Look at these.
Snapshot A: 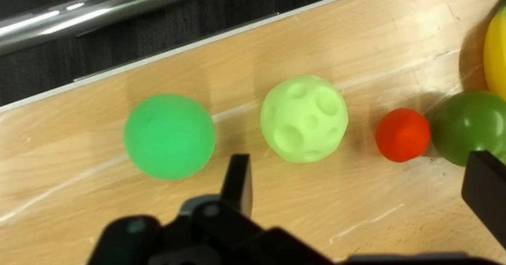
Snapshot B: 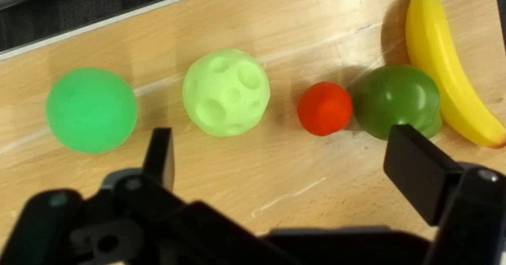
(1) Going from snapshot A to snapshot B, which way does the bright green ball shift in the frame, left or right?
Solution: left
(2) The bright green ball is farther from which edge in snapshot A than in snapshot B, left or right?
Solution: left
